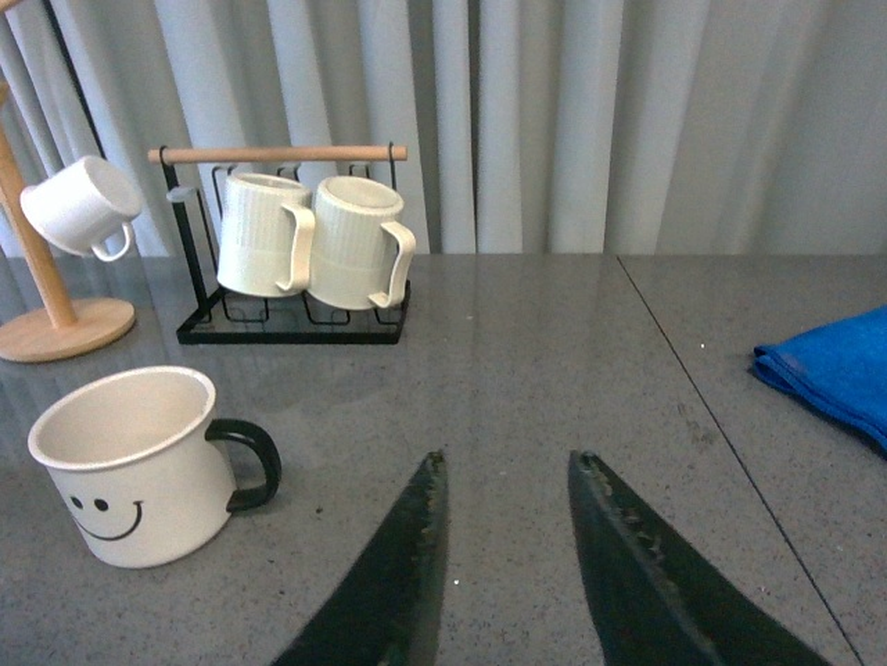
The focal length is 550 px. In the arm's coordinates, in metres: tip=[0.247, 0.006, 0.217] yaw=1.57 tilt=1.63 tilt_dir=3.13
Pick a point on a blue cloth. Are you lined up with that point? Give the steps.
Blue cloth: at (833, 366)
Spot straight below the gripper: below the picture
Error right in the picture ≈ 0.293 m
Error up in the picture ≈ 0.294 m
Picture right, in the arm's axes = (cos(yaw), sin(yaw)) = (cos(1.57), sin(1.57)) = (0.001, 1.000)
Picture up, in the arm's axes = (-sin(yaw), cos(yaw)) = (-1.000, 0.001)
Move = error right × picture right + error up × picture up = 0.293 × (0.001, 1.000) + 0.294 × (-1.000, 0.001) = (-0.294, 0.293) m
Target = tip + move = (0.247, 0.006) + (-0.294, 0.293) = (-0.047, 0.299) m
Distance to move = √((-0.294)² + 0.293²) = 0.415 m
Lined up (within 0.02 m)? 0.415 ≥ 0.02, so no
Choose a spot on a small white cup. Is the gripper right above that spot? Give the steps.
Small white cup: at (269, 218)
Spot straight below the gripper: below the picture
Error right in the picture ≈ -0.150 m
Error up in the picture ≈ 0.361 m
Picture right, in the arm's axes = (cos(yaw), sin(yaw)) = (cos(1.57), sin(1.57)) = (0.001, 1.000)
Picture up, in the arm's axes = (-sin(yaw), cos(yaw)) = (-1.000, 0.001)
Move = error right × picture right + error up × picture up = -0.150 × (0.001, 1.000) + 0.361 × (-1.000, 0.001) = (-0.361, -0.150) m
Target = tip + move = (0.247, 0.006) + (-0.361, -0.150) = (-0.114, -0.144) m
Distance to move = √((-0.361)² + (-0.150)²) = 0.391 m
Lined up (within 0.02 m)? 0.391 ≥ 0.02, so no
